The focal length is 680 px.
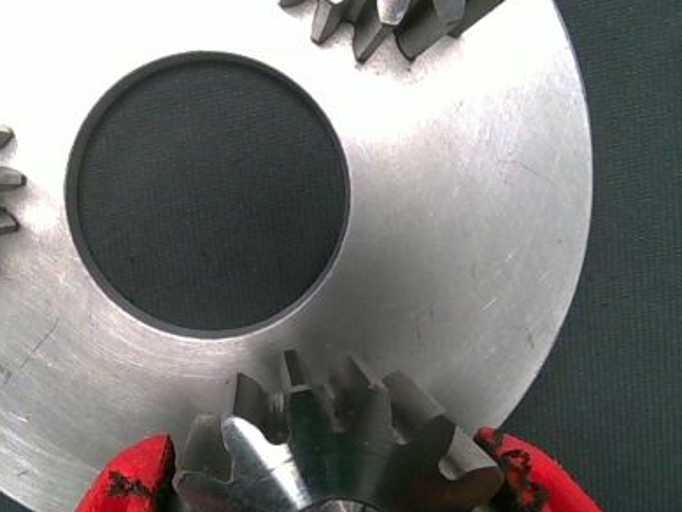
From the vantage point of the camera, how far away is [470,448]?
0.269 feet

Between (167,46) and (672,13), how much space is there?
92 millimetres

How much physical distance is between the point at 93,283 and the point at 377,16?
6.7cm

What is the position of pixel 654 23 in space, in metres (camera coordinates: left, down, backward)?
(-0.057, -0.042, -0.131)

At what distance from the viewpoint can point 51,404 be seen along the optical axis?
119mm

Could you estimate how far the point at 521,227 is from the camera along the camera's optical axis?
0.412 feet

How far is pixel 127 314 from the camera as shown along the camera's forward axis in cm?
11.9

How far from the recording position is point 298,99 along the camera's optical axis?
0.407 ft

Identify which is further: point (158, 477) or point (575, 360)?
point (575, 360)

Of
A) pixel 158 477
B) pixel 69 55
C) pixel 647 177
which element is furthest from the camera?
pixel 647 177

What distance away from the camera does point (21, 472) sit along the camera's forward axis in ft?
0.394

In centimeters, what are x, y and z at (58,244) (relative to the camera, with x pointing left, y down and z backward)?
(5.1, -0.2, -11.6)

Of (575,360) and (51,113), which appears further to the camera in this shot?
(575,360)

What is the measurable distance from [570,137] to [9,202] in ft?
0.330

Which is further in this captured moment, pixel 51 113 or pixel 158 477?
pixel 51 113

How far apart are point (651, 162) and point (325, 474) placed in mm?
93

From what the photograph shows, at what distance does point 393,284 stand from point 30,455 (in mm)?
75

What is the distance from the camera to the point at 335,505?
0.084 metres

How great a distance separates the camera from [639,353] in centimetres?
13.8

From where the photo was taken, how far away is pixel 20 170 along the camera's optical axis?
114 millimetres

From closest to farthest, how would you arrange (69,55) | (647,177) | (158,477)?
(158,477) → (69,55) → (647,177)

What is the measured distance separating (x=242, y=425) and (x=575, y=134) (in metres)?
0.082

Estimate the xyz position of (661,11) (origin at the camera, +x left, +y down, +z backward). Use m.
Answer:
(-0.058, -0.045, -0.131)
